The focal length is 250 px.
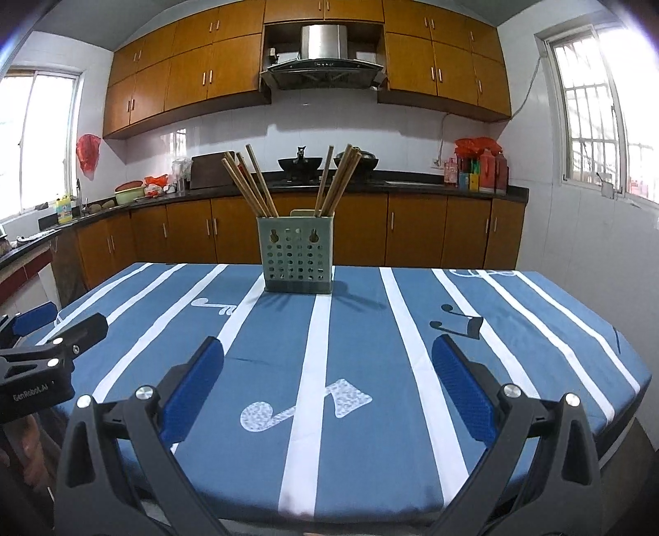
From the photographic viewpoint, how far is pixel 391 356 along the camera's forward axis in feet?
1.007

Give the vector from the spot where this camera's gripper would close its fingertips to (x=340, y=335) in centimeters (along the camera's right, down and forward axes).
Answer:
(1.6, 5.8, 22.3)

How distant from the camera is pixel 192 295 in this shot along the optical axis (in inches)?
17.96

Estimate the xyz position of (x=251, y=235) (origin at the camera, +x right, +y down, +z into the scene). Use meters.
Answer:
(-0.501, -0.218, 1.602)

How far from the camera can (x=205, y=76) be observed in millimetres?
1338

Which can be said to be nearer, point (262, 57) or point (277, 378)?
point (277, 378)

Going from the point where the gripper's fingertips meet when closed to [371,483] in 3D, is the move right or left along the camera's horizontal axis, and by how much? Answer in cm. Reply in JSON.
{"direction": "right", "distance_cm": 3.5}

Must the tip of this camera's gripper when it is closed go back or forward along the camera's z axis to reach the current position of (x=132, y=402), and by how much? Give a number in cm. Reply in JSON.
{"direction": "back", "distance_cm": 7.5}

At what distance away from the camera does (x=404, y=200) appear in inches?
60.49

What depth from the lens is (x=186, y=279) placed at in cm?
52.8

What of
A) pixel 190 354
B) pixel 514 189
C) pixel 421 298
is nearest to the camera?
pixel 190 354

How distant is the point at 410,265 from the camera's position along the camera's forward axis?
1698mm

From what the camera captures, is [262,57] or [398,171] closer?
[262,57]

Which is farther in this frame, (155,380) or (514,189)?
(514,189)

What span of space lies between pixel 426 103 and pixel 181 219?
211.2cm

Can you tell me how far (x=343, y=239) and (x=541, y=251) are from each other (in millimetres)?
1507

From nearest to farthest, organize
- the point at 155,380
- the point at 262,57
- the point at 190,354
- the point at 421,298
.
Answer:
1. the point at 155,380
2. the point at 190,354
3. the point at 421,298
4. the point at 262,57

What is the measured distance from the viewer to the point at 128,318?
0.354 meters

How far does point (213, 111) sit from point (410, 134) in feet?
5.726

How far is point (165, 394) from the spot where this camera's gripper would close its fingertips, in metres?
0.086

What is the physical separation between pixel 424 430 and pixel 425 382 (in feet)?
0.224

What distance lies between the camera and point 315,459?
0.574ft

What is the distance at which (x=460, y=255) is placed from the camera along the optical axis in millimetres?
1667

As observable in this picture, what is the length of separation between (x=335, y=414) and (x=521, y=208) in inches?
82.72

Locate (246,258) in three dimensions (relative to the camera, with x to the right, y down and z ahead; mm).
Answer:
(-552, -69, 1660)

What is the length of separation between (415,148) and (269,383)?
2.200 m

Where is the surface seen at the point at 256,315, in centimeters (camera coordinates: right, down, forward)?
(-11.7, 7.6, 39.8)
